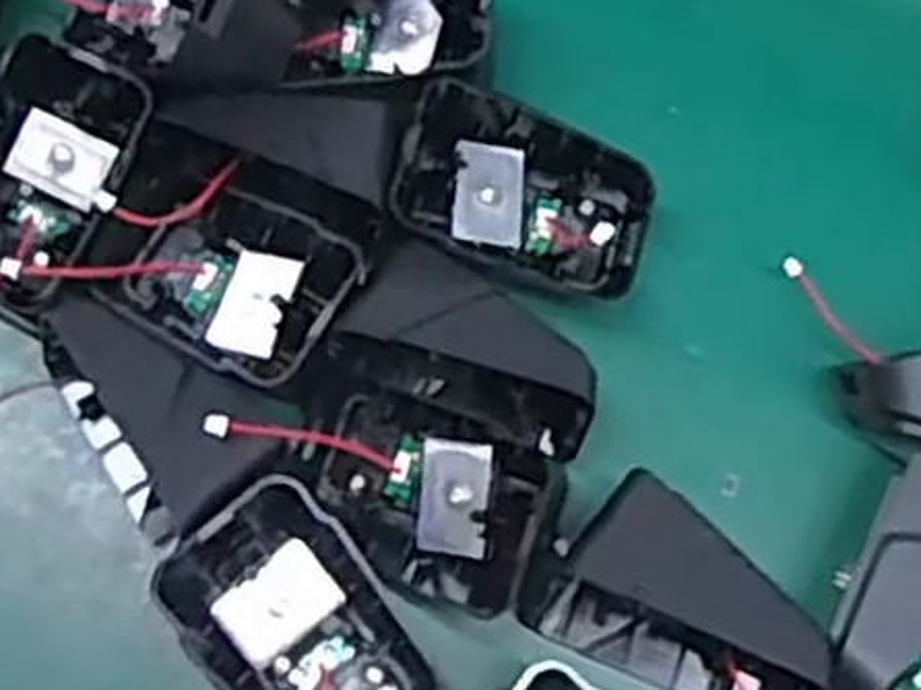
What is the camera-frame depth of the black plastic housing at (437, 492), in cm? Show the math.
Edge pixels: (312, 457), (550, 541)
Physical span across the line of sight ≈ 6.4 cm
Span in the image = √((550 - 312)² + (541 - 457)²) = 252 px
Focal length ≈ 1440 px
Depth = focal length · physical span / span in the image = 1440 · 6.4 / 252 = 36.6 cm
